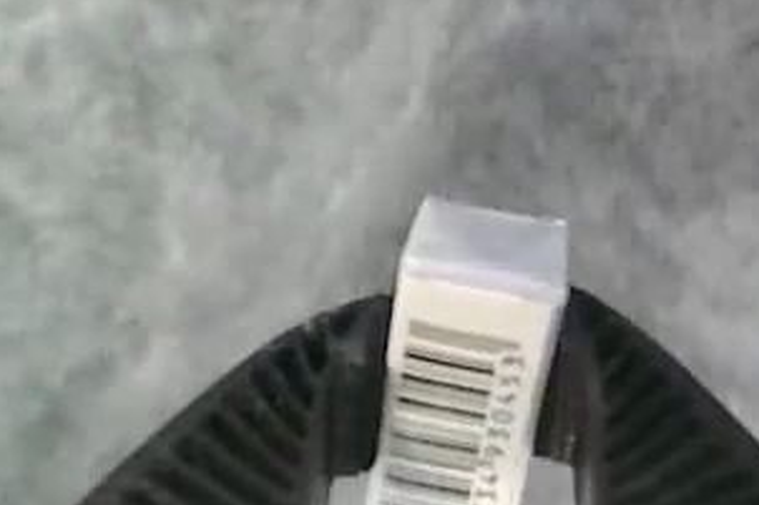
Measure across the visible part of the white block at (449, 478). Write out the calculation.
Real size ~ 1.6 cm
Edge pixels: (373, 465), (522, 492)
Size in the image = sqrt((522 - 373)**2 + (492 - 465)**2) = 151 px
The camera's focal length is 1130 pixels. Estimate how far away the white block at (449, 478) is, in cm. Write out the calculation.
Distance = focal length * real size / size in the image = 1130 * 1.6 / 151 = 12.0 cm
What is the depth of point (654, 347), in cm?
12.1
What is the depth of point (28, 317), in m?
0.153
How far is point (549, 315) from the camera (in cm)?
11.7
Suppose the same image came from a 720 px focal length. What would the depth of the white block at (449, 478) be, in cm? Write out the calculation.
Distance = focal length * real size / size in the image = 720 * 1.6 / 151 = 7.6 cm
